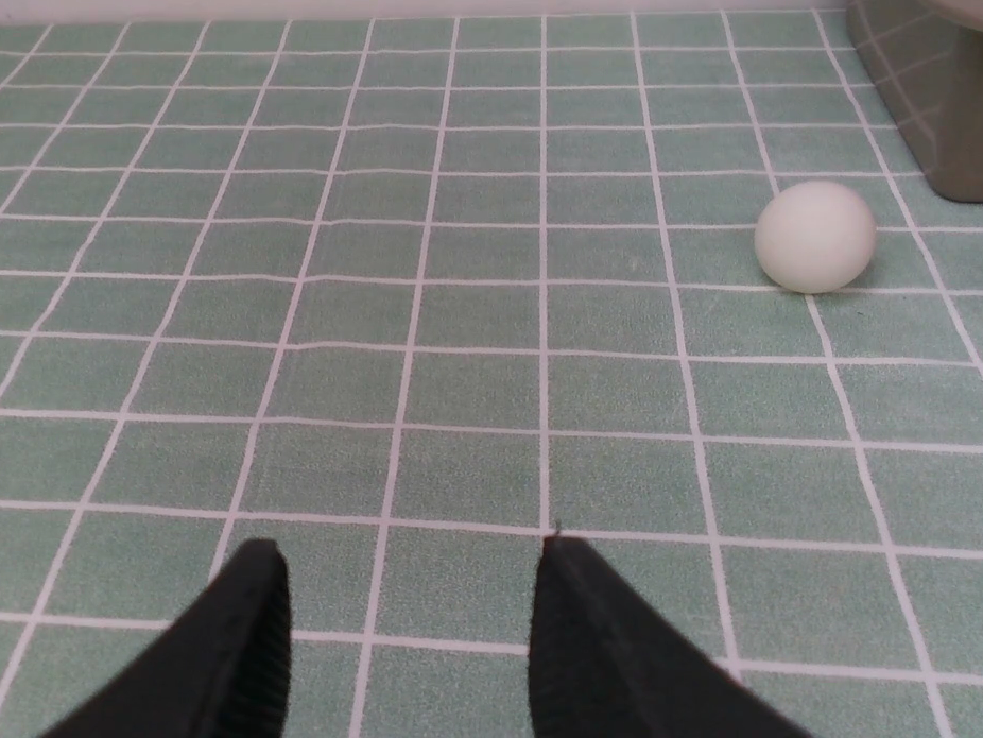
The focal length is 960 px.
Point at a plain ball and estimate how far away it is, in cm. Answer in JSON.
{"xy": [817, 226], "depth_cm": 33.8}
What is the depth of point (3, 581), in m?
0.287
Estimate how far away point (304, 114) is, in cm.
47.9
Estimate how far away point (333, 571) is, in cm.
28.4
